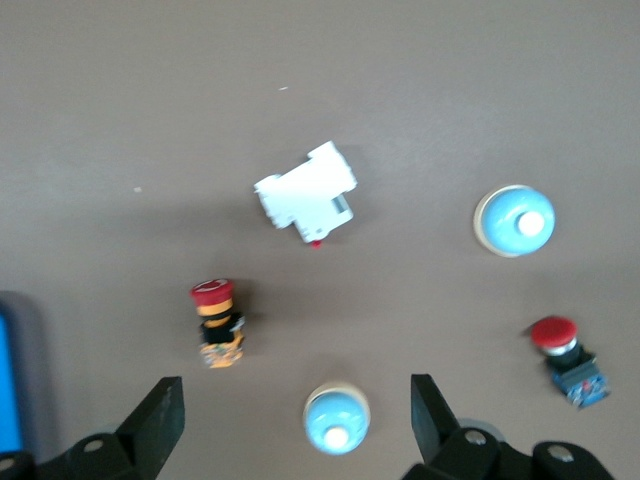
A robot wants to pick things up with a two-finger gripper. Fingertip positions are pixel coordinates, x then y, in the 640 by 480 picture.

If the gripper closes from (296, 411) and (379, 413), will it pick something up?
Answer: Yes

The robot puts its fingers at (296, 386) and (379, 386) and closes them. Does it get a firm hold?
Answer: No

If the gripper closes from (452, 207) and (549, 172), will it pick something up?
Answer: No

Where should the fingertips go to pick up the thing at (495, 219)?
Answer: [[497, 264], [521, 176]]

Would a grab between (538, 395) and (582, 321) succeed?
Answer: Yes

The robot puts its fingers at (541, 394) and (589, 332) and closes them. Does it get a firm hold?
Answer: Yes

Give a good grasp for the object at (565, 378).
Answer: [[534, 371], [592, 342]]

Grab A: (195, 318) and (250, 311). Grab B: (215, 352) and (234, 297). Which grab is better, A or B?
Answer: A

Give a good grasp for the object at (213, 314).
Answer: [[194, 322], [254, 316]]

